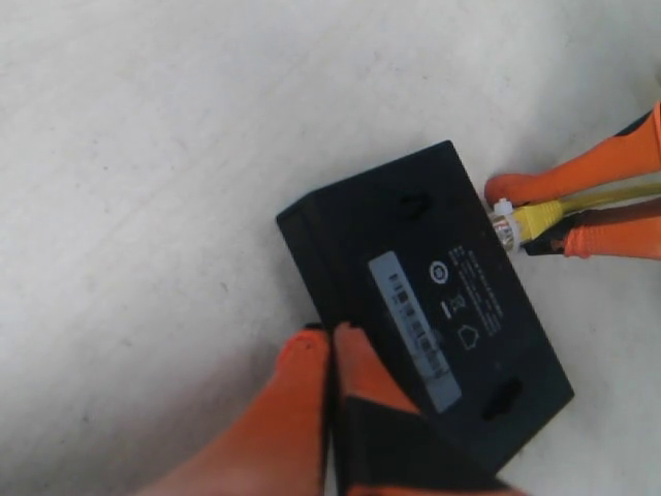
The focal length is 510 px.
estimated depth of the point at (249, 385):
11.3 centimeters
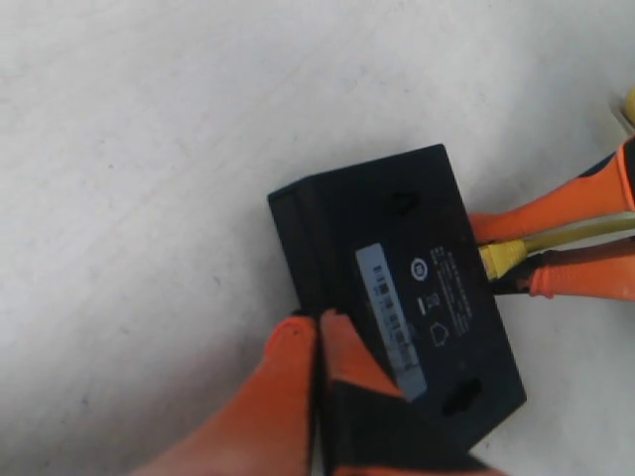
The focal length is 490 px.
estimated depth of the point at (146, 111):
11.9 centimeters
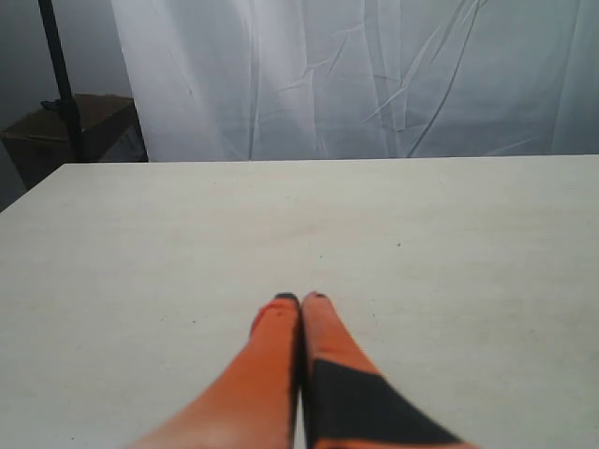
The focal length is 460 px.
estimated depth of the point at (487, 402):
31.7 centimeters
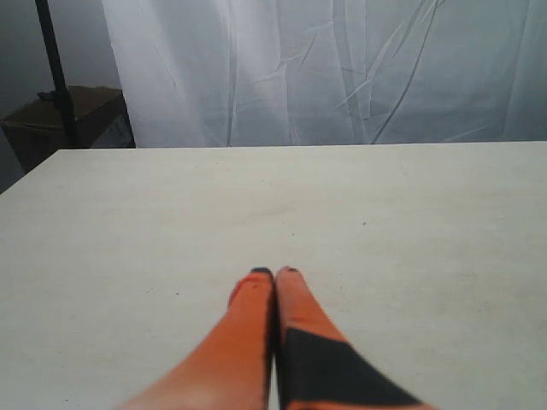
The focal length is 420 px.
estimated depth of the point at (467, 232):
46.5 centimeters
